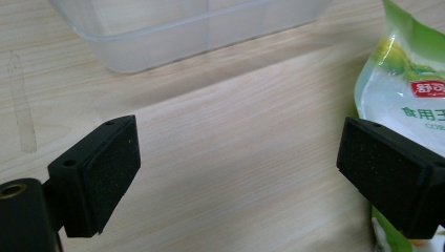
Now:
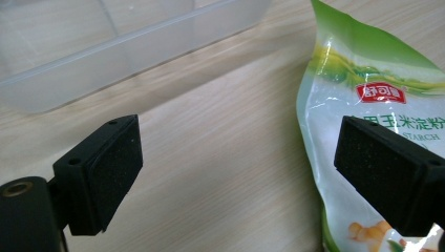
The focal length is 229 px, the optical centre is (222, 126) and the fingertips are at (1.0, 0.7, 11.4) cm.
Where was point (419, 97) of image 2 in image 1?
out of view
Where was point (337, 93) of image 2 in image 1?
[393, 85]
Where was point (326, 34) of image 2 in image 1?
[392, 27]
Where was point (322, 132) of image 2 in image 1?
[377, 118]
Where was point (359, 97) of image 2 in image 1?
[413, 91]
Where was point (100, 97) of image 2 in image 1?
[174, 67]
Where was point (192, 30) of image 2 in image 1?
[263, 17]
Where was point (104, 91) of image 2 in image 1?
[178, 63]
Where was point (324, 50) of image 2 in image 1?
[388, 43]
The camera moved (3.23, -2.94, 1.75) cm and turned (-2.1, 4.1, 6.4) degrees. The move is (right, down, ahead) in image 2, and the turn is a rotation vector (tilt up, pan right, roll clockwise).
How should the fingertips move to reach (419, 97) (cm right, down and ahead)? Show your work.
Same point in image 1: out of view, so can't triangulate
Estimated depth ≈ 18.2 cm
Right of the camera = (x − centre x) × depth / focal length = (419 − 222) × 18.2 / 229 = 15.7 cm
Down from the camera = (y − centre y) × depth / focal length = (97 − 126) × 18.2 / 229 = -2.3 cm
From the fingertips = (right, down, depth) − fingertips = (15.7, -2.3, 18.2) − (1.0, 0.7, 11.4) = (14.7, -3.0, 6.8) cm
Between the fingers? no
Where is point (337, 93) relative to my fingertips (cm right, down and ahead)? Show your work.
Same point in image 1: (393, 85)
Lens distortion: small
Without the rotation = (393, 85) rotated by (2.1, -4.1, -6.4) degrees = (364, 61)
Parallax in y = 61 − 93 = -32 px
Pixels from centre = 61 − 126 = -65 px
Depth = (focal length × move down − pixels from centre × move ahead) / parallax = (229 × (-2.94) − (-65) × 1.75) / (-32) = (-673.26 − (-113.75)) / (-32) = -559.51 / (-32) = 17.5 cm
Right of the camera = (x − centre x) × depth / focal length = (337 − 222) × 17.5 / 229 = 8.8 cm
Down from the camera = (y − centre y) × depth / focal length = (93 − 126) × 17.5 / 229 = -2.5 cm
From the fingertips = (right, down, depth) − fingertips = (8.8, -2.5, 17.5) − (1.0, 0.7, 11.4) = (7.8, -3.2, 6.1) cm
Between the fingers? no
